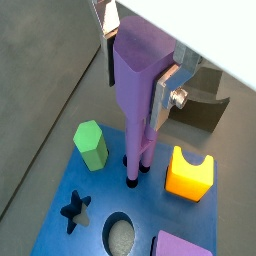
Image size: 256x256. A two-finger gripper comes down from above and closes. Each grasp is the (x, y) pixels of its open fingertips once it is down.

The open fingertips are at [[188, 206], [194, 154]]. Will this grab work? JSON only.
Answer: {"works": true}

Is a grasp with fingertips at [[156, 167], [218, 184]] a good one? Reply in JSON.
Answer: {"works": true}

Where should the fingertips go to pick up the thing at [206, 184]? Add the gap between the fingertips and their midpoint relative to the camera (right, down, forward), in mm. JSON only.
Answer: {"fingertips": [[165, 152], [208, 205]], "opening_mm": 74, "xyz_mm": [83, 49, 212]}

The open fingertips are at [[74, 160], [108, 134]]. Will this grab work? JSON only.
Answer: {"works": true}

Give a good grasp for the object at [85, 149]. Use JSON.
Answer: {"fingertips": [[74, 161], [110, 137]]}

